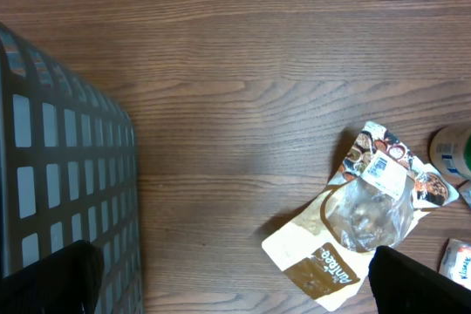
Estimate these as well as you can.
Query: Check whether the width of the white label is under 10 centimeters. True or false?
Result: true
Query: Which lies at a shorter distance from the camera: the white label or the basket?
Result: the basket
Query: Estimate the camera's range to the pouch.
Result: roughly 33.5 centimeters
